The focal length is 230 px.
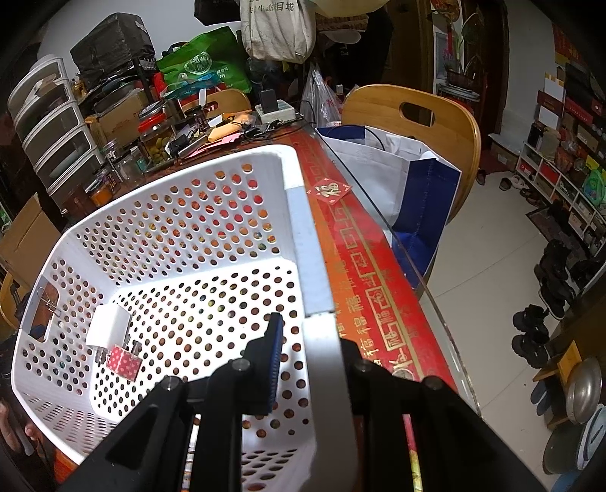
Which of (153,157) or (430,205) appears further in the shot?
(153,157)

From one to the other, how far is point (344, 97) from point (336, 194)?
0.585 meters

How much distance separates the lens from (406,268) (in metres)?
0.226

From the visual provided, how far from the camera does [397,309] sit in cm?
20.0

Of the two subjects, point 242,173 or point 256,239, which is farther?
point 256,239

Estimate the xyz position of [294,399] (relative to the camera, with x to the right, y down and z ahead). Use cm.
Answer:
(-0.4, 10.5, 15.4)

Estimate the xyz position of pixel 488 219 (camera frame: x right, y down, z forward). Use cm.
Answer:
(130.2, -28.3, 121.0)

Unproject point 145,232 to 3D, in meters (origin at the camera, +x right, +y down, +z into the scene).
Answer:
(-0.161, -0.029, 0.203)

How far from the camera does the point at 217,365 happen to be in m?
0.178

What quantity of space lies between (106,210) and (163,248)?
7.9 cm

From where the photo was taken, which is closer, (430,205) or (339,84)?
(430,205)

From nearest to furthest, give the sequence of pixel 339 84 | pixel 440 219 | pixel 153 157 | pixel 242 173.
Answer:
pixel 242 173 → pixel 440 219 → pixel 153 157 → pixel 339 84

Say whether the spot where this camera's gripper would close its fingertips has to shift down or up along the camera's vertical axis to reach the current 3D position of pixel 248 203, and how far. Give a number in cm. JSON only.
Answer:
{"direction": "up", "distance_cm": 8.6}

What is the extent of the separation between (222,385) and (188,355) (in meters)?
0.150

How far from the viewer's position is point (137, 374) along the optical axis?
17.7 centimetres

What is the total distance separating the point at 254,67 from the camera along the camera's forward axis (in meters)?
0.797

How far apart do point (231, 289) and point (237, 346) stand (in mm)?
62

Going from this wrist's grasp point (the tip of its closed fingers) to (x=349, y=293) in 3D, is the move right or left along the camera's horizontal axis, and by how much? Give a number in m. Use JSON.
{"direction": "right", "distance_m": 0.046}

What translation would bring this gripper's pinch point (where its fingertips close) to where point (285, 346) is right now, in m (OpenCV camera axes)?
(-0.014, 0.035, 0.053)

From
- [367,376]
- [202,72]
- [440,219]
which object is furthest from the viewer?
[202,72]

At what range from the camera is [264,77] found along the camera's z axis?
0.834 metres

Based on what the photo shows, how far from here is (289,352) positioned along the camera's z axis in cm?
17.9

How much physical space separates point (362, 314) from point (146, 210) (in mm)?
227

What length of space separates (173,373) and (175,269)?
0.118 meters

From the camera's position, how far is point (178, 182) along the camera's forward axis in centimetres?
17.3

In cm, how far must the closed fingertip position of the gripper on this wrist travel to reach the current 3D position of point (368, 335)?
8.9

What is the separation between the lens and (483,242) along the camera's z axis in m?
1.103
